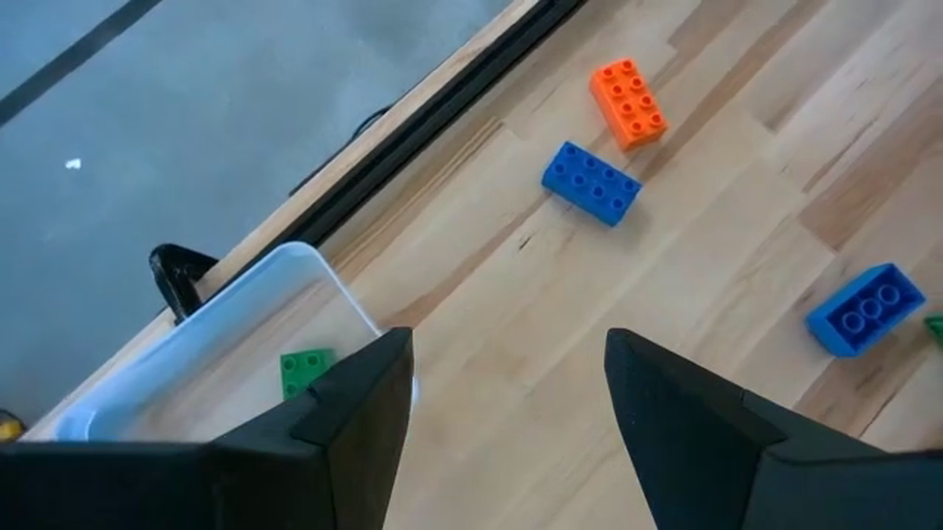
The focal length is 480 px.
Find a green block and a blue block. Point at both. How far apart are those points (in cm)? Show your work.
Green block: pixel (310, 362), depth ≈ 32.4 cm
Blue block: pixel (859, 315), depth ≈ 31.3 cm
Offset across the image ≈ 36.9 cm
Depth offset = 32.4 − 31.3 = 1.1 cm
Total distance = √(offset across the image² + depth offset²) = √(36.9² + 1.1²) = 36.9 cm
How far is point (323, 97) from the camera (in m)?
1.328
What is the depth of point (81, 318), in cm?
124.0
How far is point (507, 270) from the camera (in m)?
0.349
